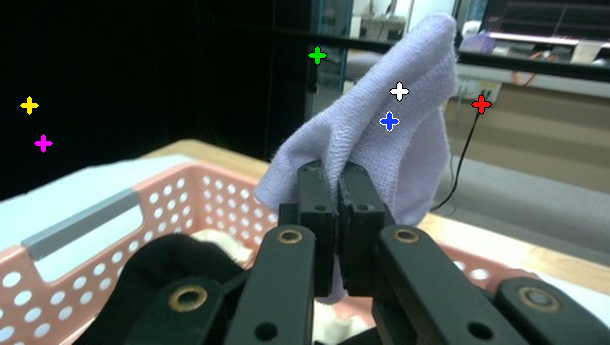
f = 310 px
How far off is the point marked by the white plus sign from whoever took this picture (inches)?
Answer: roughly 3.8 inches
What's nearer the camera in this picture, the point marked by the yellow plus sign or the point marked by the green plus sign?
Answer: the point marked by the yellow plus sign
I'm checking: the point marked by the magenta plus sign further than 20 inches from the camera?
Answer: yes
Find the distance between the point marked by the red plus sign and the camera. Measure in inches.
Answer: roughly 48.9 inches
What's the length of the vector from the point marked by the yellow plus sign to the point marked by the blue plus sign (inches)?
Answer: roughly 47.3 inches
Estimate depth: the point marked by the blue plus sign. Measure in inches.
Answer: roughly 4.0 inches
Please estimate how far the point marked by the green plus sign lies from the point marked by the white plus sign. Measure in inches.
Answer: roughly 56.6 inches
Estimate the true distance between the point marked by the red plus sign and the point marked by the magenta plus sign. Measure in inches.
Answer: roughly 61.8 inches
